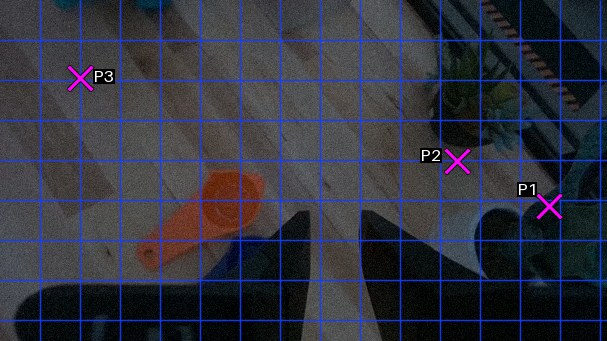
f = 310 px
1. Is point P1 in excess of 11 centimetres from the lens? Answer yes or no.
yes
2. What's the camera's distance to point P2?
about 42.0 centimetres
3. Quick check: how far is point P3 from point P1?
about 47.3 centimetres
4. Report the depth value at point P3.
about 32.8 centimetres
